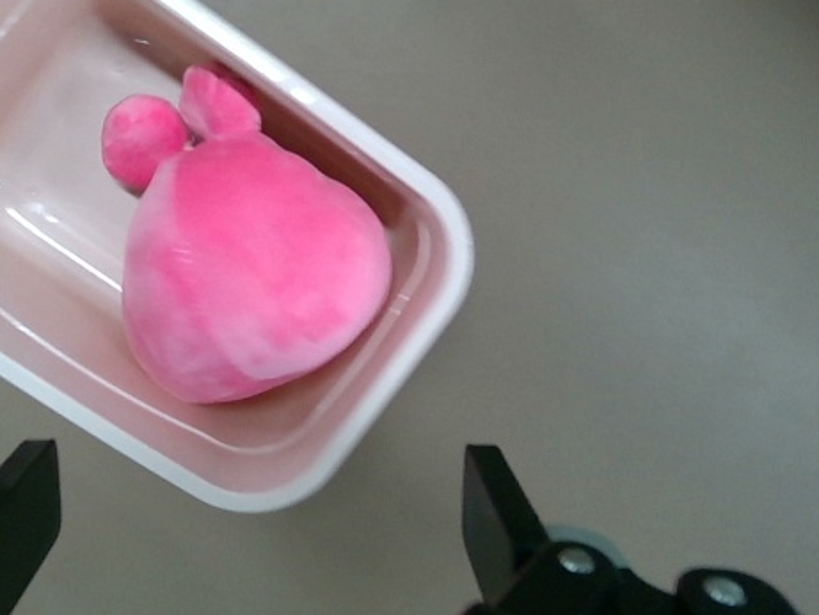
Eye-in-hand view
- Relative to my gripper, is the toy on the left or the right?
- left
- Along the approach direction, how far is the toy past the fingertips? A rough figure will do.
- 0.21 m
